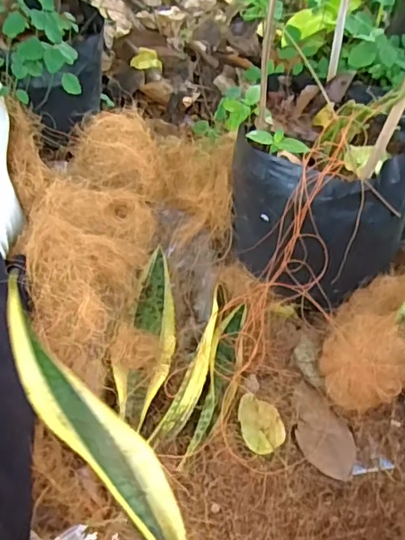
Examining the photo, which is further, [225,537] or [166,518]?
[225,537]

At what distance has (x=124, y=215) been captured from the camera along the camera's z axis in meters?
0.653

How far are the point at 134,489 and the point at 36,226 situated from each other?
346 mm

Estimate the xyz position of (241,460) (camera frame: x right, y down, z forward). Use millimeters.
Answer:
(41, 200, 578)

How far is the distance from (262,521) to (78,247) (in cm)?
34.2

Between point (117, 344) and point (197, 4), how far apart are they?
79.6 cm

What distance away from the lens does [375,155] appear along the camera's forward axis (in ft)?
1.684

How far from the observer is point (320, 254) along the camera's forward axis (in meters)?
0.600

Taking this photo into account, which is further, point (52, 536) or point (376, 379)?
point (376, 379)

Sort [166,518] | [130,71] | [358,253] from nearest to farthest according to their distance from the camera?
[166,518]
[358,253]
[130,71]

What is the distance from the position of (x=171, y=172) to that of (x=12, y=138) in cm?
21.0

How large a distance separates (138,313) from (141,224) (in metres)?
0.109

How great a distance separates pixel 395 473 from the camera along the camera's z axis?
0.600 m

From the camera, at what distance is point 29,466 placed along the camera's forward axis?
0.502m

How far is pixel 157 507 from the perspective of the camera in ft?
1.244

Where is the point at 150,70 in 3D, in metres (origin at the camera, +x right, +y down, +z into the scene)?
(-0.088, -0.340, 0.902)

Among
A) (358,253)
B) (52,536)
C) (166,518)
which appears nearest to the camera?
(166,518)

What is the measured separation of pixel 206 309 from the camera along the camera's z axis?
0.681m

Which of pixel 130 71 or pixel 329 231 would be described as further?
pixel 130 71

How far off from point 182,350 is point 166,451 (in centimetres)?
11.8

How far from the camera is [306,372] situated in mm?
656

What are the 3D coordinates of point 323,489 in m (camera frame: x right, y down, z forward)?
(0.127, 0.231, 0.582)

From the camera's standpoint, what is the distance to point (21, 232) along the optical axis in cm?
65.0
